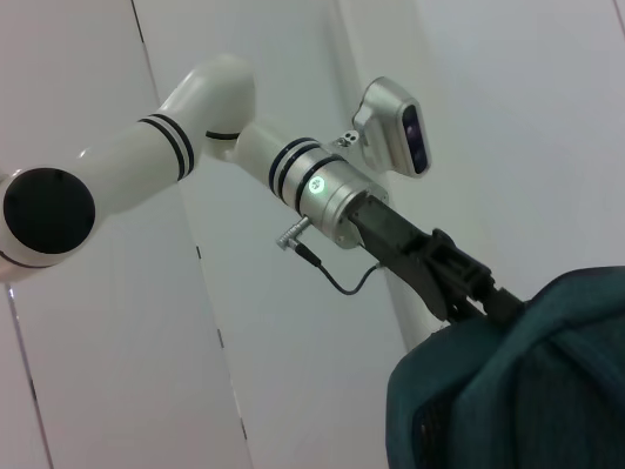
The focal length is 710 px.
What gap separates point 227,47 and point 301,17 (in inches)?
6.74

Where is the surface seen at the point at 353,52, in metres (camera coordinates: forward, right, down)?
(1.358, 0.078, -0.350)

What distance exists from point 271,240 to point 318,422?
395 millimetres

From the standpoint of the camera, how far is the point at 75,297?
1.491m

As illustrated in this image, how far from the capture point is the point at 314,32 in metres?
1.504

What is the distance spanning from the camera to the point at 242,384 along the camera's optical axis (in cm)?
150.6

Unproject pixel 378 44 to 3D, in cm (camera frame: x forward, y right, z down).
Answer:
(122.1, 11.5, -32.9)

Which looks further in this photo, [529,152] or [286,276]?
[286,276]

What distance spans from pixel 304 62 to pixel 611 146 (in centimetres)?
87.5

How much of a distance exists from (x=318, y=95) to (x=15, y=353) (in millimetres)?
808

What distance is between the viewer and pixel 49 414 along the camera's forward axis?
4.795ft

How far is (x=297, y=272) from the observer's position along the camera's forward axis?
4.965ft

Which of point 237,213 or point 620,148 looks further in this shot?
point 237,213

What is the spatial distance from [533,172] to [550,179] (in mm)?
32

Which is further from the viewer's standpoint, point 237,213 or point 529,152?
point 237,213

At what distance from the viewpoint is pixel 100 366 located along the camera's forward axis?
1.483 meters

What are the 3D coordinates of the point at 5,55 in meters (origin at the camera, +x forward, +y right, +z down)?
(1.513, -0.639, -0.373)

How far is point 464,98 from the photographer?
993mm

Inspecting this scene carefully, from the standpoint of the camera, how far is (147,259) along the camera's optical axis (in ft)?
4.962

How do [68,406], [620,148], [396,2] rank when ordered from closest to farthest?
[620,148]
[396,2]
[68,406]

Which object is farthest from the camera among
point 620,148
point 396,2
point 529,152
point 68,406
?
point 68,406

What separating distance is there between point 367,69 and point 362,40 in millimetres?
53

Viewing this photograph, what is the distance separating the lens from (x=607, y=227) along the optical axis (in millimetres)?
783
